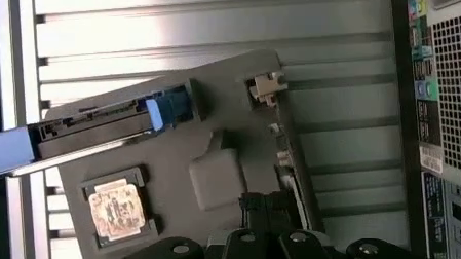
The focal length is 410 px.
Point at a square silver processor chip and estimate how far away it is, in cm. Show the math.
Location: (117, 209)
Opposite edges: (109, 182), (124, 236)
Apparent size = √((124 - 109)² + (236 - 182)²) = 56 px
True size ≈ 4.9 cm
Depth = focal length × true size / apparent size = 410 × 4.9 / 56 = 35.9 cm
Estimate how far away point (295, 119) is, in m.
0.376
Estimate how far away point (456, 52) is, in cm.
29.0
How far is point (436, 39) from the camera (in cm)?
31.5
